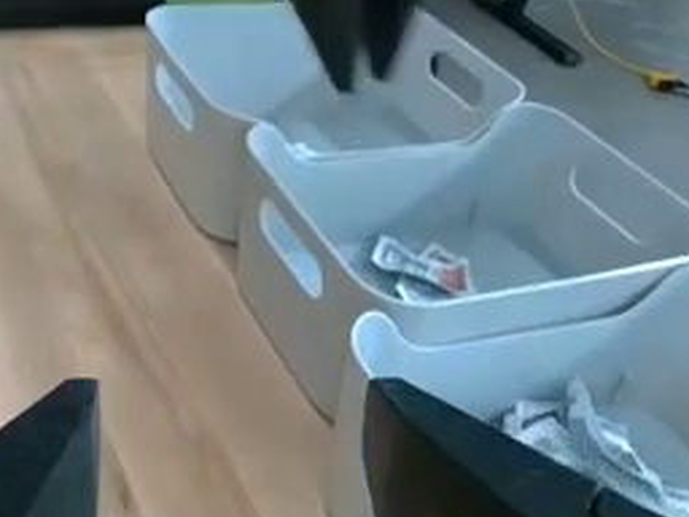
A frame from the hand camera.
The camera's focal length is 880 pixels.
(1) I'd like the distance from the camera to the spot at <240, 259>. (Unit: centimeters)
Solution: I'd estimate 43.8 cm.
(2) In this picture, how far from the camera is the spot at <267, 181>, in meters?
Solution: About 0.392 m from the camera.
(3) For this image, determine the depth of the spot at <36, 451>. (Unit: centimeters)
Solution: Roughly 7.9 cm.
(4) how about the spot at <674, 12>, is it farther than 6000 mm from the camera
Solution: No.
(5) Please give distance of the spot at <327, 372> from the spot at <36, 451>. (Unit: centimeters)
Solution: That's roughly 29.9 cm.
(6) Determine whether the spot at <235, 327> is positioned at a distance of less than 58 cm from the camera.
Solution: Yes.
